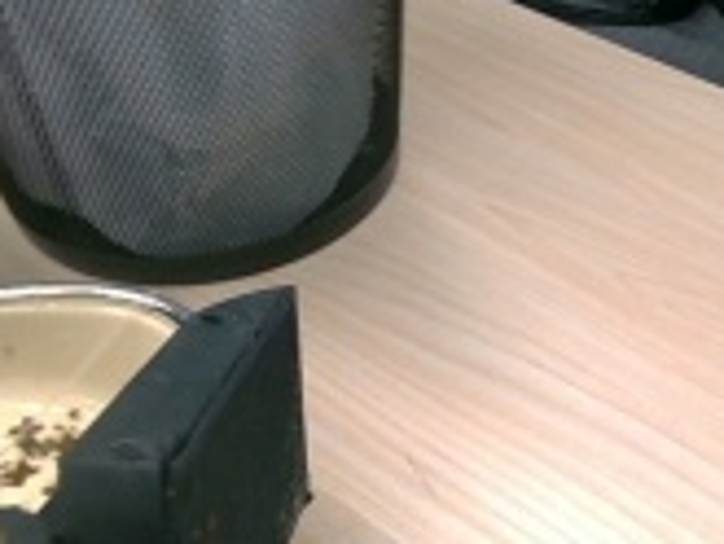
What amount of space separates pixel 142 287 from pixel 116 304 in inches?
7.80

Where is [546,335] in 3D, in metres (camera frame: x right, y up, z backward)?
(0.077, -0.026, -0.388)

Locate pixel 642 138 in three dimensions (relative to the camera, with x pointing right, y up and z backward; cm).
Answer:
(14.8, 7.1, -48.9)

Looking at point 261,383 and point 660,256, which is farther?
point 660,256

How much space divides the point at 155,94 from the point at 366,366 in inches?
5.10

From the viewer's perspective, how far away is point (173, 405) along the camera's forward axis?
0.078 m

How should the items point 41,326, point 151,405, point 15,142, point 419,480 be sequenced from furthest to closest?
point 15,142 → point 419,480 → point 41,326 → point 151,405

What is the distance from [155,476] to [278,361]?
25mm

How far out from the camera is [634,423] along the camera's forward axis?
0.352m

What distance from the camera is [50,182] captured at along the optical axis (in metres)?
0.402

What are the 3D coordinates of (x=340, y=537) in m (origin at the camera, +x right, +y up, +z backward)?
(-0.007, -0.090, -0.327)

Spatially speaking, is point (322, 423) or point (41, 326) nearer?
point (41, 326)

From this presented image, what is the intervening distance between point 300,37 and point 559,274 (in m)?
0.148

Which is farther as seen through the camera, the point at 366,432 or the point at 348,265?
the point at 348,265

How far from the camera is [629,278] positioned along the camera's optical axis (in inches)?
16.14

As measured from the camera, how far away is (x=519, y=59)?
1.811 feet

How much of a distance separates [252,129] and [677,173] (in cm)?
21.6

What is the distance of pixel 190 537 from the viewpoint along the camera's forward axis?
2.87 inches

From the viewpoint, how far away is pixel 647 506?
32.5 centimetres

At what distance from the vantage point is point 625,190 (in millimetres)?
456

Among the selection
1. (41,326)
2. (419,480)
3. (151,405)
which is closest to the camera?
(151,405)

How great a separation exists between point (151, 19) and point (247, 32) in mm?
34

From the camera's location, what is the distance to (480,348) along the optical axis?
385mm
